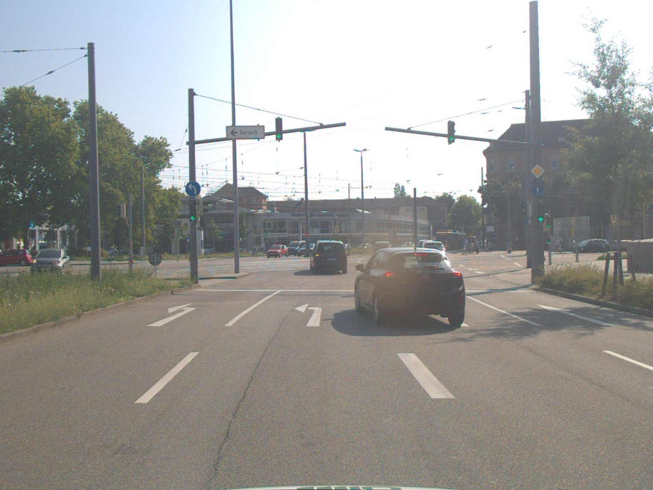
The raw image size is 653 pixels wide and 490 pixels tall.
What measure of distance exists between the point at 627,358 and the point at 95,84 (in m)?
16.3

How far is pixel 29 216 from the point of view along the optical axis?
7913 cm

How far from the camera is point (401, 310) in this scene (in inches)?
456

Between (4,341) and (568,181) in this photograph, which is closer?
(4,341)

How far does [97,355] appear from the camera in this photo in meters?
8.98

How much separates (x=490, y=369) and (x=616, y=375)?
148 cm

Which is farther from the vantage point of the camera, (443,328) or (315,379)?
(443,328)

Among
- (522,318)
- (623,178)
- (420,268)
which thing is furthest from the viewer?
(623,178)

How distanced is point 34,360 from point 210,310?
6778 mm

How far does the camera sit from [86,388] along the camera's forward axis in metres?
6.89

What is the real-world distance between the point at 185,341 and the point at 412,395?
4.52m

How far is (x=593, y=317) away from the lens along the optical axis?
14.2 metres

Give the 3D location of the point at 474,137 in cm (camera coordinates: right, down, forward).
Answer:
(596, -412, 2670)

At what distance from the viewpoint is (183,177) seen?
25.5 metres

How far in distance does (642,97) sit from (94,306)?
1516cm

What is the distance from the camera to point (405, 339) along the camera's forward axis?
10.7 metres

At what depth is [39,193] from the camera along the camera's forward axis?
77.3m

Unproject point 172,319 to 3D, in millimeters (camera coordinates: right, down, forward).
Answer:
(-3120, 1432, 13284)

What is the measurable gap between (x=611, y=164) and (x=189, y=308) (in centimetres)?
1200

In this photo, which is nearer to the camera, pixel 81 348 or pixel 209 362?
pixel 209 362

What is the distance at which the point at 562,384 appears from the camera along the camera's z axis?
291 inches

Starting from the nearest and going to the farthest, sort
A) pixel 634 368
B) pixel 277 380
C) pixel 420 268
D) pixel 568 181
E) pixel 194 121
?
pixel 277 380 → pixel 634 368 → pixel 420 268 → pixel 568 181 → pixel 194 121

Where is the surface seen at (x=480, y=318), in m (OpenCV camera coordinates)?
(3.24, 1.47, 13.99)
